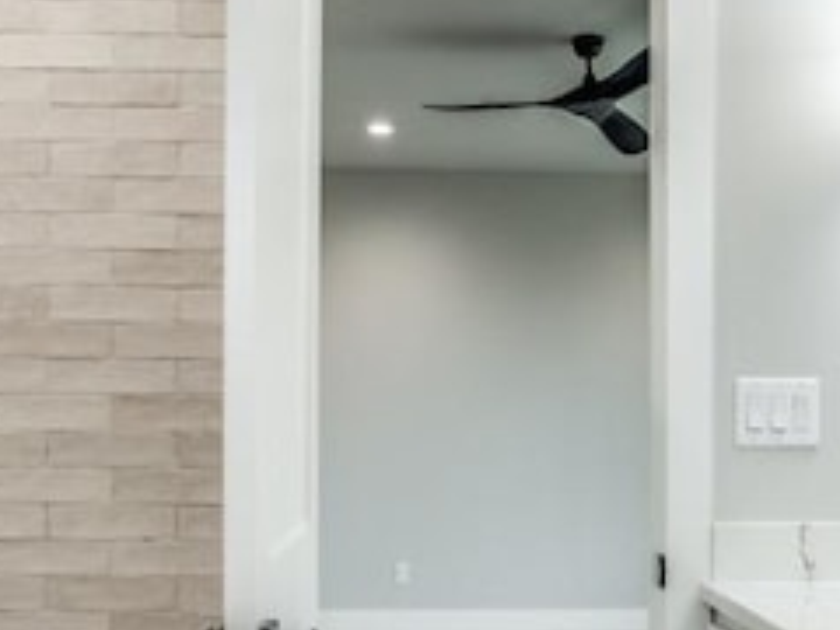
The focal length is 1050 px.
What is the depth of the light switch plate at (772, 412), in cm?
191.5
